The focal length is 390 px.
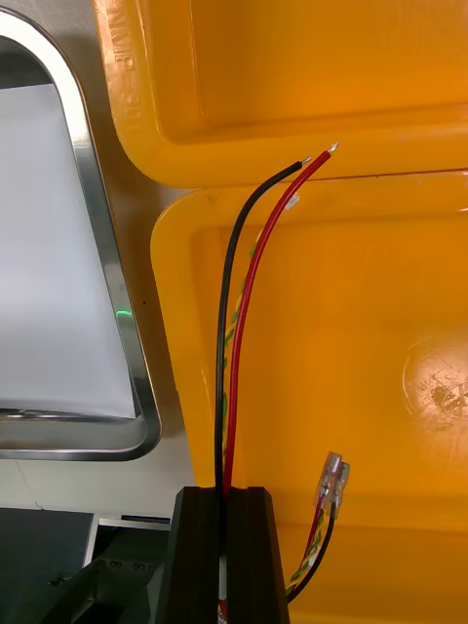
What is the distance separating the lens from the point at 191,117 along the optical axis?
17.2 centimetres

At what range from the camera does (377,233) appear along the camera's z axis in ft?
0.679

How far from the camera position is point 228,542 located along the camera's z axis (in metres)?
0.086

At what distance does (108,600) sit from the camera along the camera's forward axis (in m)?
0.543

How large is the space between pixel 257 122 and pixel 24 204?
0.138m

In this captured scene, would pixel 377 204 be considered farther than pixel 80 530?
No

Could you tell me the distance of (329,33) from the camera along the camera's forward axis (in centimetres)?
17.0

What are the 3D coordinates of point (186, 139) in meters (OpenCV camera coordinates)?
(-0.015, -0.065, 0.145)

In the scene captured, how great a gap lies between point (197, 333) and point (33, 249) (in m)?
0.129

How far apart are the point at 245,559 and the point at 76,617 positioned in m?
0.576

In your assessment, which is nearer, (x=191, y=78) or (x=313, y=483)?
(x=191, y=78)

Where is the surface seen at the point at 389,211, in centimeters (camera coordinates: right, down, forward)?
(6.0, -3.7, 13.9)

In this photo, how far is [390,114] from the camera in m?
0.170

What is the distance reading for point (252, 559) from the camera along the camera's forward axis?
0.082 metres

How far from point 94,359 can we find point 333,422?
172mm

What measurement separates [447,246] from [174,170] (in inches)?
6.05

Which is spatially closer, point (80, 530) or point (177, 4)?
point (177, 4)

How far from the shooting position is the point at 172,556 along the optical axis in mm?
82

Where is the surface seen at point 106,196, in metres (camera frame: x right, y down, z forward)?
(-0.057, -0.055, 0.184)

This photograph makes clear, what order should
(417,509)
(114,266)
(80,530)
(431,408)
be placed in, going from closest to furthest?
(114,266)
(431,408)
(417,509)
(80,530)

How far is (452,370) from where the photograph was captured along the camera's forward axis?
0.783 feet

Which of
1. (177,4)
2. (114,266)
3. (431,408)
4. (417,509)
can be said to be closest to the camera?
(177,4)

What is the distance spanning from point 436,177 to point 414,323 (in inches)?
4.58
